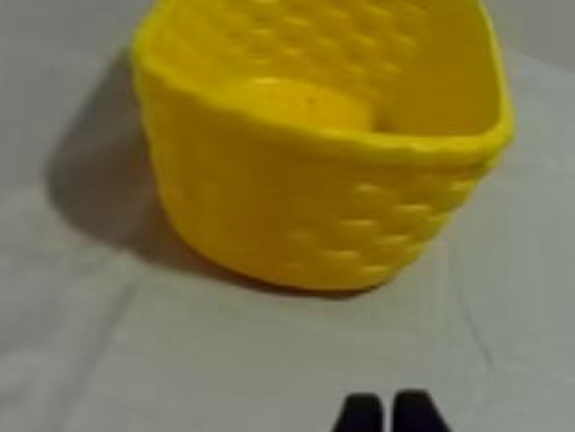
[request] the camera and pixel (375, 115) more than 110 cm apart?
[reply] No
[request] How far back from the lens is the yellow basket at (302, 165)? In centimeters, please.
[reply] 31.7 cm
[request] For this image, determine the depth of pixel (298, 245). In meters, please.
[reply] 0.355 m
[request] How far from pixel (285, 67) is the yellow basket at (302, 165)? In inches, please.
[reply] 8.8 in
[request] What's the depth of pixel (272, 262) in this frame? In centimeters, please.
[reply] 36.7 cm
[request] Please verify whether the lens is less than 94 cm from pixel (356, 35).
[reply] Yes
